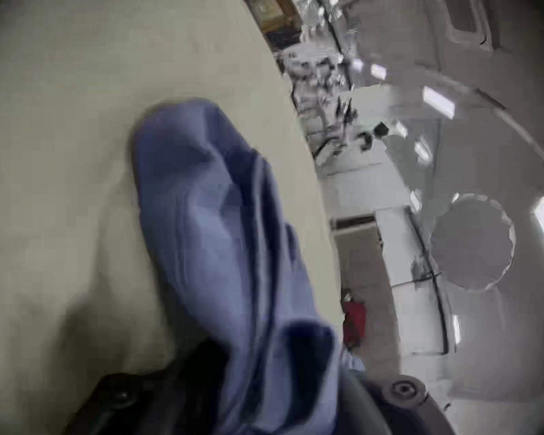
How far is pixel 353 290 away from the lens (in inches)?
41.14

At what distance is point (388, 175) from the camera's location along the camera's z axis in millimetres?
2912

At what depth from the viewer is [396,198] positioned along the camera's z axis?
8.656 ft

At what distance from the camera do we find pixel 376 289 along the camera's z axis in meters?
1.024

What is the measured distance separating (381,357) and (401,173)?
302.3 cm

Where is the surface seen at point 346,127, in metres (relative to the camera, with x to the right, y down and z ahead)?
(0.984, -1.185, 2.261)

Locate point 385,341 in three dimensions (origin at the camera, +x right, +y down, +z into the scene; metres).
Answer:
(0.633, 0.665, 0.795)

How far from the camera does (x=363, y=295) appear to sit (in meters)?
1.020

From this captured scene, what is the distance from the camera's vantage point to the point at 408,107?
13.226ft

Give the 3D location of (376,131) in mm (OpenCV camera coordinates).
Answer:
(1349, -1127, 2134)

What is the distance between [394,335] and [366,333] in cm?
16.5

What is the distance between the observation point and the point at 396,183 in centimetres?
276.7

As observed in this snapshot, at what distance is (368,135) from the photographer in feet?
7.238

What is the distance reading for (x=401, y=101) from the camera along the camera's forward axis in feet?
13.156
